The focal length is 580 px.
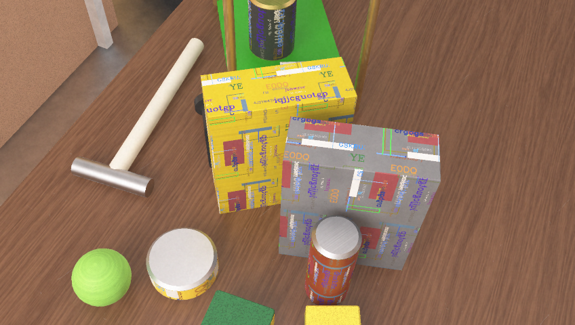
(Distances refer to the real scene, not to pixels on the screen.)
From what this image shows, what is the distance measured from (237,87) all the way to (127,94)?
0.319m

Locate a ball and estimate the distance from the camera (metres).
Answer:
(101, 277), 0.642 metres

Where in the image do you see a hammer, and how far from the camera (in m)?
(140, 133), 0.814 m

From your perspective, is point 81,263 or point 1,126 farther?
point 1,126

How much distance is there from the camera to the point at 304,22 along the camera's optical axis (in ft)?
3.243

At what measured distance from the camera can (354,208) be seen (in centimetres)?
62.7

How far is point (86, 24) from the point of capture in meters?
2.160

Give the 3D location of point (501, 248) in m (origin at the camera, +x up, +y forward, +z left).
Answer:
(-0.113, 0.751, -0.279)

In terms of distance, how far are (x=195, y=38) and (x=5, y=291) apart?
470mm

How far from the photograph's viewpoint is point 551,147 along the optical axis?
85.5 centimetres

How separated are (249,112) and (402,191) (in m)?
0.181

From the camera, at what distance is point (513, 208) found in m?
0.789

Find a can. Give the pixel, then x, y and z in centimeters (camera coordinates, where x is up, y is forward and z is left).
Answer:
[182, 263], at (-12.1, 68.5, 12.5)

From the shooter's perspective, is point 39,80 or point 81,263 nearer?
point 81,263

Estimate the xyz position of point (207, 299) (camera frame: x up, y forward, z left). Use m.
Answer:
(-0.166, 0.697, 0.097)

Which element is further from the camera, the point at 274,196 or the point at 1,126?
the point at 1,126

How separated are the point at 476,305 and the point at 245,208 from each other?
0.315 metres

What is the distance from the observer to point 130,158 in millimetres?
794

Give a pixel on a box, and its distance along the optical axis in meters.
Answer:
[357, 185], 0.592 meters

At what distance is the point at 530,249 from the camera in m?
0.752

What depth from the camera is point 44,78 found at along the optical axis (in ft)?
6.713
